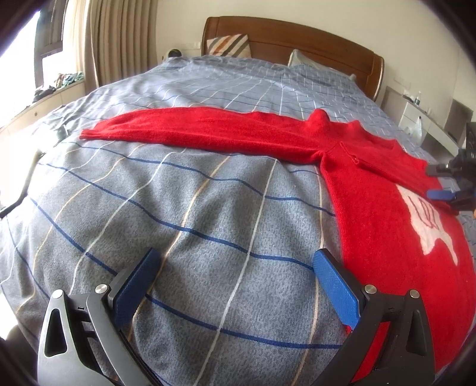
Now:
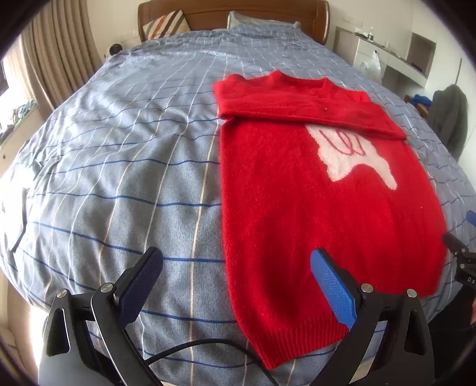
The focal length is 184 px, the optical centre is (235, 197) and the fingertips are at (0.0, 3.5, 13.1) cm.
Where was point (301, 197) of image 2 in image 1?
[408, 269]
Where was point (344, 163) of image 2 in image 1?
[429, 235]
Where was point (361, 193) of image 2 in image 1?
[441, 268]
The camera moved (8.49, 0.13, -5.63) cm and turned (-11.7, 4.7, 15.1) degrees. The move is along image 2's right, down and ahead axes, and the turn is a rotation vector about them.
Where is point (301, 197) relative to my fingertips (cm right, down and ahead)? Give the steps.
In image 1: (408, 269)
Lens distortion: too large to triangulate
Depth by eye ≈ 16.9 cm
Right of the camera ≈ 6.3 cm
Down from the camera ≈ 0.0 cm
From the fingertips = (right, down, depth) − fingertips = (6.3, 0.0, 16.9) − (0.0, 3.5, 13.1) = (6.3, -3.5, 3.8) cm
Is that point where the fingertips would close? no
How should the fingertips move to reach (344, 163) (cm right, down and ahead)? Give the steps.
In image 1: (429, 235)
Lens distortion: too large to triangulate
Depth by eye ≈ 19.2 cm
Right of the camera ≈ 13.3 cm
Down from the camera ≈ -4.2 cm
From the fingertips = (right, down, depth) − fingertips = (13.3, -4.2, 19.2) − (0.0, 3.5, 13.1) = (13.3, -7.7, 6.1) cm
Is that point where the fingertips would close? no
